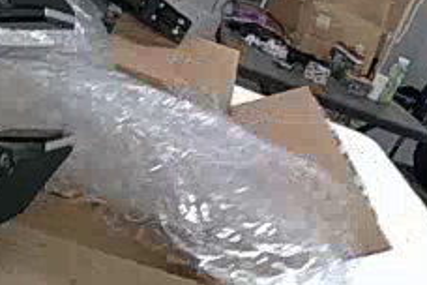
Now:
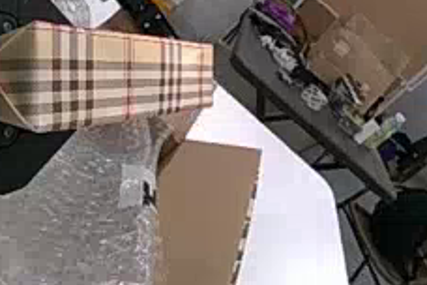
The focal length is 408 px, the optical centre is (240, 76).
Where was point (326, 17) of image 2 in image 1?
[294, 4]
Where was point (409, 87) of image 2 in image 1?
[396, 38]
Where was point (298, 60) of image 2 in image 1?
[288, 46]
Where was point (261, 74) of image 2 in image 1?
[260, 68]
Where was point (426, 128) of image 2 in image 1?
[426, 74]
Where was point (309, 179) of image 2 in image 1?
[350, 136]
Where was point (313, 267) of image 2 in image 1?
[393, 208]
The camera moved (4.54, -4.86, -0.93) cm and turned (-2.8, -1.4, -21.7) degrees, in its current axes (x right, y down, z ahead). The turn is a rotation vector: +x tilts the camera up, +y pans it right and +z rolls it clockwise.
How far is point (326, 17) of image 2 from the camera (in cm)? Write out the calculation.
Match in image 1: (294, 4)
Lens distortion: small
With the camera's turn undone = (294, 4) rotated by (2.8, 1.4, 21.7) degrees = (331, 11)
Parallax in y = 11 − 17 = -6 px, too small to triangulate
Depth by eye ≈ 338.6 cm
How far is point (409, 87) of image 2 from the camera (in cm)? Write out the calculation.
Match in image 1: (396, 38)
Lens distortion: small
With the camera's turn undone = (396, 38) rotated by (2.8, 1.4, 21.7) degrees = (414, 81)
Parallax in y = 81 − 87 = -6 px, too small to triangulate
Depth by eye ≈ 358.9 cm
